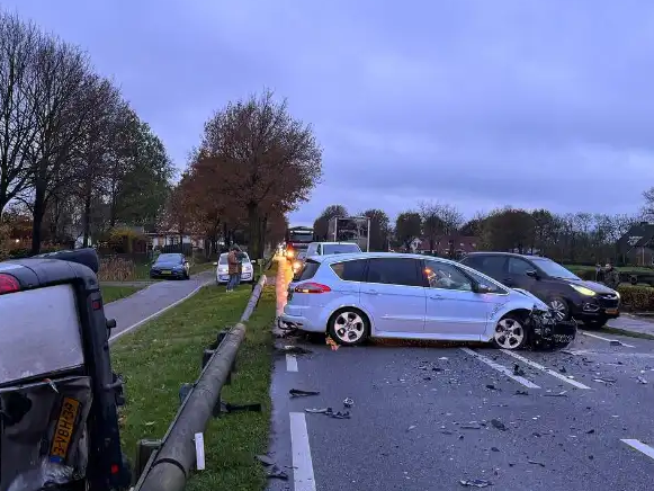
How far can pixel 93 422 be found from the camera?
4683 millimetres

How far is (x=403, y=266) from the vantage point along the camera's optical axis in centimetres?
1363

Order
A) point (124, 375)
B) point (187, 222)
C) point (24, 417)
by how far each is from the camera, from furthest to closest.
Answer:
point (187, 222), point (124, 375), point (24, 417)

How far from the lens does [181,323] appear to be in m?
17.8

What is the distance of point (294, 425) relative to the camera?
758cm

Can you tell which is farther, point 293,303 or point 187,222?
point 187,222

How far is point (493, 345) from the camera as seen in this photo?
13.5 meters

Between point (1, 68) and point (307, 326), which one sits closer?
point (307, 326)

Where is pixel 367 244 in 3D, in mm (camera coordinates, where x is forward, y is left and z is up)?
(47750, -2377, 15)

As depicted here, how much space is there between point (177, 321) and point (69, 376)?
1446cm

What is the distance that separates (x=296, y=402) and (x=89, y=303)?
14.7 ft

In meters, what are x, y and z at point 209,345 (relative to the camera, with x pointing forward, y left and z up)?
(11.88, 1.85, -1.57)

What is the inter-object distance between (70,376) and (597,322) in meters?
15.9

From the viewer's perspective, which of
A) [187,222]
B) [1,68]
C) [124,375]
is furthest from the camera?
[187,222]

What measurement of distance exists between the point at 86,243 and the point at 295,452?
51.8m

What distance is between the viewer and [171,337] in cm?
1485

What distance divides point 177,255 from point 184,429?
42.4 meters

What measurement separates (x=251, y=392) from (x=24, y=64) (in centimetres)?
3167

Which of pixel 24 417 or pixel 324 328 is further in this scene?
pixel 324 328

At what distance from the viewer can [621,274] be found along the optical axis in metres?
44.6

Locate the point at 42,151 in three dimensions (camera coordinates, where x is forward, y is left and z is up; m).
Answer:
(36.22, 14.00, 4.63)

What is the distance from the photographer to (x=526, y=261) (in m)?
19.6

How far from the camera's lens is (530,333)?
13.5 meters
